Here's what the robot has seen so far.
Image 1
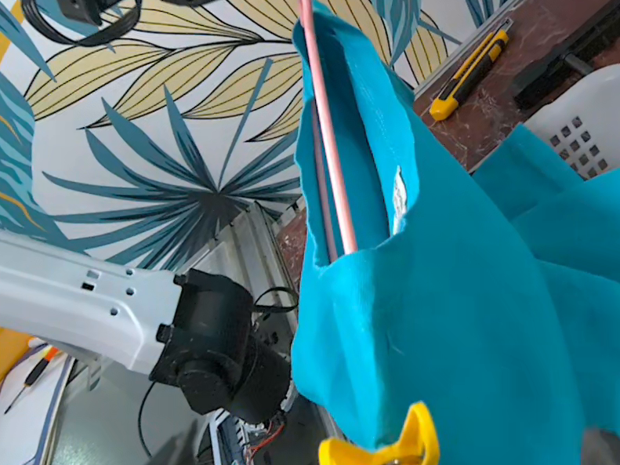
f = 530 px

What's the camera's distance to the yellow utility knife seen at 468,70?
~609 millimetres
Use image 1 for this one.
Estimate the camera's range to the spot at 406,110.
~224 millimetres
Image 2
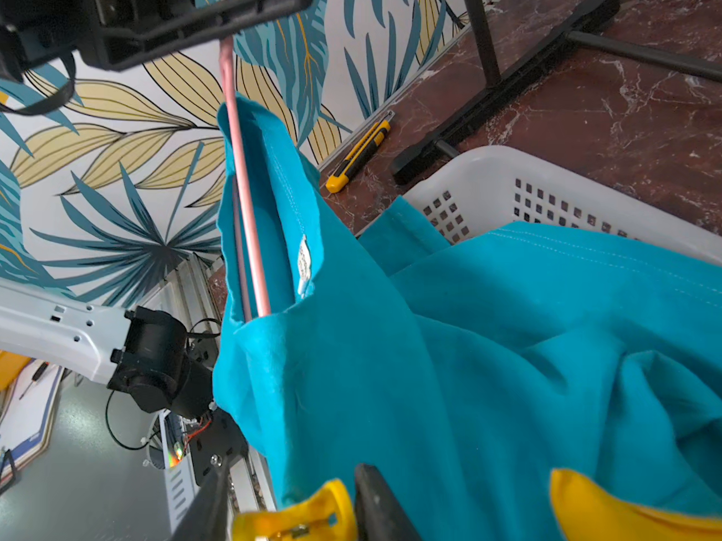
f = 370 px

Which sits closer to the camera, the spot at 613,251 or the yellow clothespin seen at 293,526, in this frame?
the yellow clothespin seen at 293,526
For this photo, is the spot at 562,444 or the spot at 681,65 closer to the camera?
the spot at 562,444
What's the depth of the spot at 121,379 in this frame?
~343 millimetres
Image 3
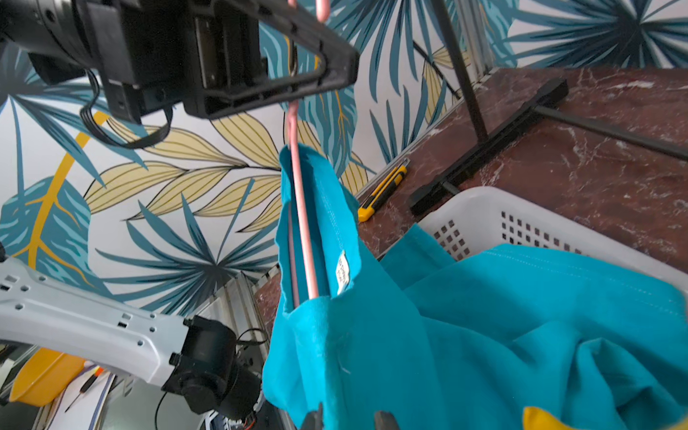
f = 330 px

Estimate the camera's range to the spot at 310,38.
~157 millimetres
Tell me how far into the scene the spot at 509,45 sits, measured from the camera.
~731 millimetres
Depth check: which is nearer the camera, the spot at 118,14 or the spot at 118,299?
the spot at 118,14
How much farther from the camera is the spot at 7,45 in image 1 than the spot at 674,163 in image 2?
227 millimetres
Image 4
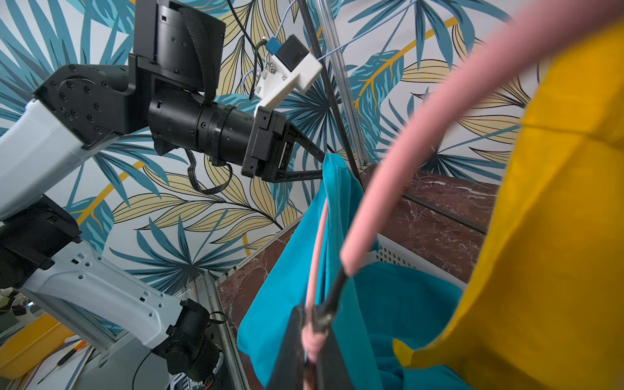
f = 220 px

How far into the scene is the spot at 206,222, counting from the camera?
~694 millimetres
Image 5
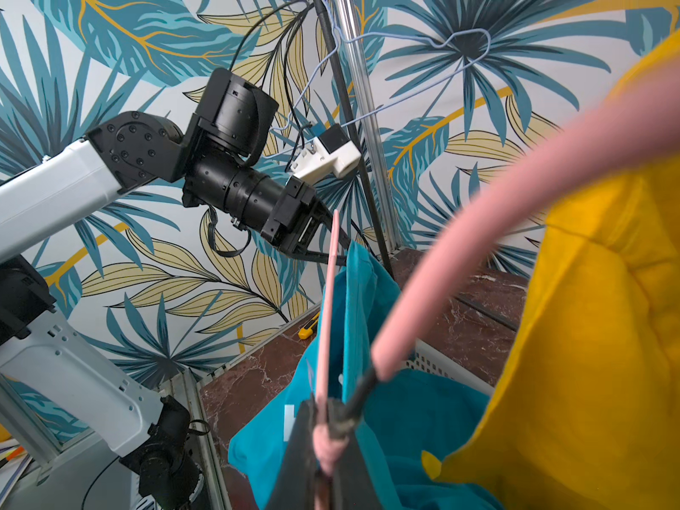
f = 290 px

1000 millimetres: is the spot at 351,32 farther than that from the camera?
no
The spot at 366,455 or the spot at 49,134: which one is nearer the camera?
the spot at 366,455
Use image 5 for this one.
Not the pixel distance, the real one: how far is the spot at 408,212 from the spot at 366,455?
~836 millimetres
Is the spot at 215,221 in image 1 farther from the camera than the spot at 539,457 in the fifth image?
yes
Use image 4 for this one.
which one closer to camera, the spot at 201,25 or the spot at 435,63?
the spot at 201,25
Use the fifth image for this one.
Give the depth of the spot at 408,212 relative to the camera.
~930 millimetres
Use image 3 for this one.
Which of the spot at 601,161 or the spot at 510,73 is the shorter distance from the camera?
the spot at 601,161
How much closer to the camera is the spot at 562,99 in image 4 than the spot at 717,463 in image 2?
130 millimetres
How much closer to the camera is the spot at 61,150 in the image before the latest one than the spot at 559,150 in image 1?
155 millimetres
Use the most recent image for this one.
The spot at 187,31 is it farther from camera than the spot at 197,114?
yes
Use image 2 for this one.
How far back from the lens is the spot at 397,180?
~531 millimetres
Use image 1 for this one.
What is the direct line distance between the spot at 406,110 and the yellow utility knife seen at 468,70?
~435 millimetres
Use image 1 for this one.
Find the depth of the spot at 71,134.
~690 millimetres
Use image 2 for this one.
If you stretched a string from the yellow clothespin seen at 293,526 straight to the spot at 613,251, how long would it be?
~246 millimetres
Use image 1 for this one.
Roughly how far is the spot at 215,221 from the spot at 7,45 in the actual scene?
~325 millimetres
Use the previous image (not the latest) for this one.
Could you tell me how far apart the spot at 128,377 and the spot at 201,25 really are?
~701 millimetres
